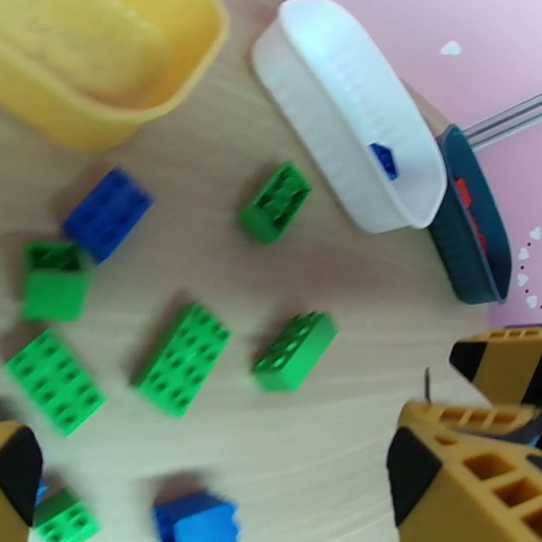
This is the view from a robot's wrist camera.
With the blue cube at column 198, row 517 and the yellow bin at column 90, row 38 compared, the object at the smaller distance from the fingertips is the blue cube.
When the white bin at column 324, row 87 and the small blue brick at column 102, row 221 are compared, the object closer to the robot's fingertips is the small blue brick.
